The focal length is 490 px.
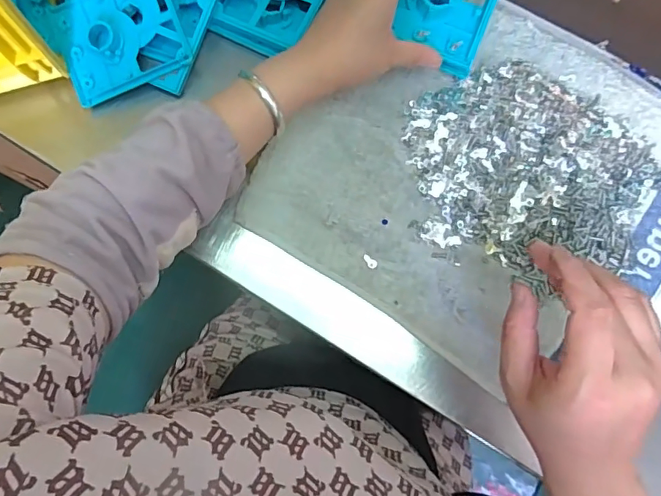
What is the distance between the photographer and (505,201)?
435 mm

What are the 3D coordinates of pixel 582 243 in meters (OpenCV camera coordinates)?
(0.205, -0.006, 0.438)

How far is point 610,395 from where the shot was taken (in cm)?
27.2

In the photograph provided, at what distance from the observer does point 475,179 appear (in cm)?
43.4

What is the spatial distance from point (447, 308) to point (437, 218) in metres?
0.076

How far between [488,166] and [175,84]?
0.946ft

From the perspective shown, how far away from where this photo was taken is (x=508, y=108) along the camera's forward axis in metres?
0.439

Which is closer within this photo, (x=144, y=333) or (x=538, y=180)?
(x=538, y=180)

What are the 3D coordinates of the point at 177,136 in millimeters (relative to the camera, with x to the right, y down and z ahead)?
(-104, -76, 314)

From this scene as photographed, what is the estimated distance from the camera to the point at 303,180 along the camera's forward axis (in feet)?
1.387

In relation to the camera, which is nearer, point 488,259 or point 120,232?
point 120,232

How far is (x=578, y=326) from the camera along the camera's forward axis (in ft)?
0.912

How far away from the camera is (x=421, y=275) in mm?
428

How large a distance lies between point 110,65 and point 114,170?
185 millimetres

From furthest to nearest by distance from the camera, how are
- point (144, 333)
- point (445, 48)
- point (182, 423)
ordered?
point (144, 333)
point (445, 48)
point (182, 423)

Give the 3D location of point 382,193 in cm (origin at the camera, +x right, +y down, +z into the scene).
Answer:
(4.2, -4.8, 42.8)

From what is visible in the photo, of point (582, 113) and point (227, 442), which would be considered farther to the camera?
point (582, 113)

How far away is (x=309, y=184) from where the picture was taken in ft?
1.386

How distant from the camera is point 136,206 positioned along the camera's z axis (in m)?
0.297

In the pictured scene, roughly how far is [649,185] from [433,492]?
0.314m

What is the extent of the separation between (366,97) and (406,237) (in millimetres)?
130

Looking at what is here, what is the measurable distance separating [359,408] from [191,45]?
1.175ft

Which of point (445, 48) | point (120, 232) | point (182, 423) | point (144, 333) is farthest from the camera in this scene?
point (144, 333)
